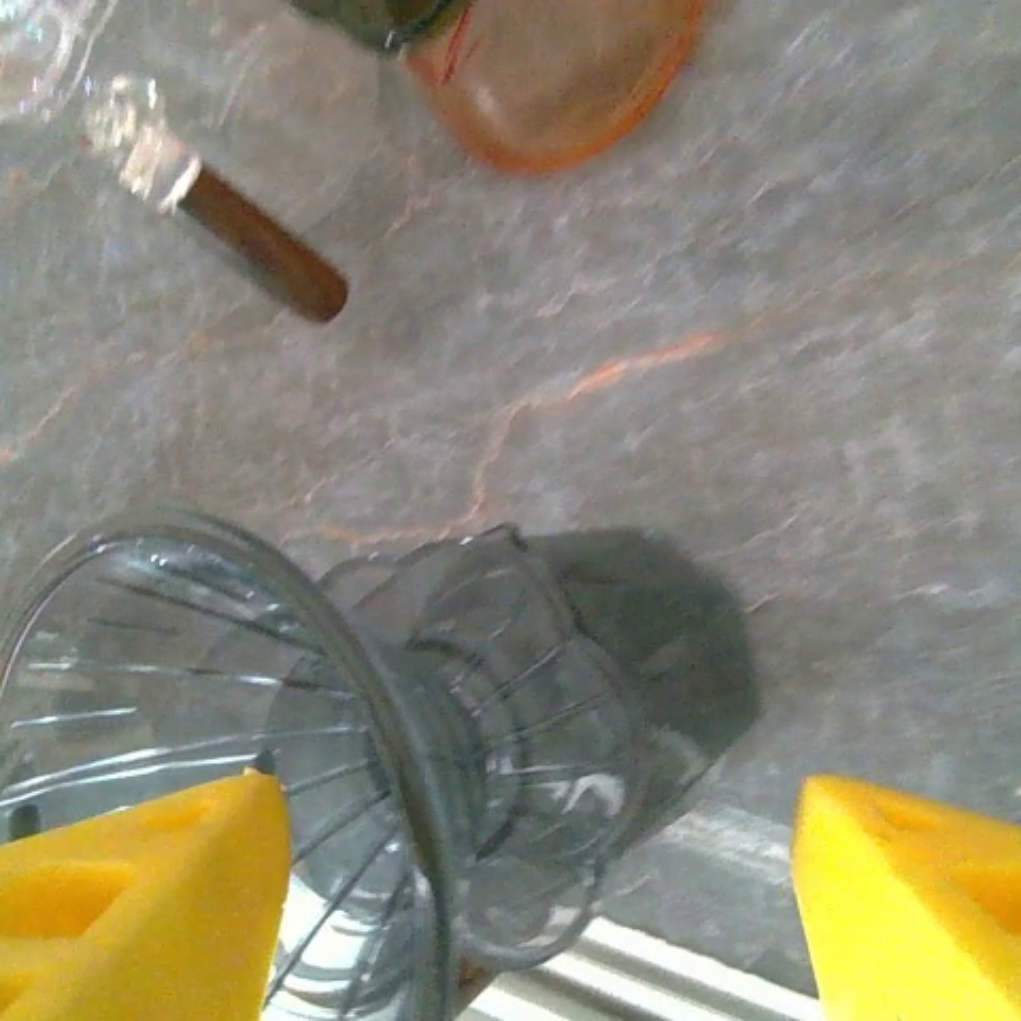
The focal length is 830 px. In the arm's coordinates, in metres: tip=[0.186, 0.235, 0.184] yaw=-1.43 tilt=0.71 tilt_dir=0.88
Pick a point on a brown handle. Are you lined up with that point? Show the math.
Brown handle: at (286, 266)
Going straight down, the gripper lands at: (835, 649)
Offset right in the image ≈ -0.160 m
Offset up in the image ≈ 0.123 m
Image right, in the arm's axes = (cos(yaw), sin(yaw)) = (cos(-1.43), sin(-1.43)) = (0.140, -0.990)
Image up, in the arm's axes = (-sin(yaw), cos(yaw)) = (0.990, 0.140)
Move = offset right × image right + offset up × image up = -0.160 × (0.140, -0.990) + 0.123 × (0.990, 0.140) = (0.099, 0.176) m
Goal = tip + move = (0.186, 0.235) + (0.099, 0.176) = (0.285, 0.411) m
Distance to move = √(0.099² + 0.176²) = 0.202 m
Lined up (within 0.02 m)? 0.202 ≥ 0.02, so no
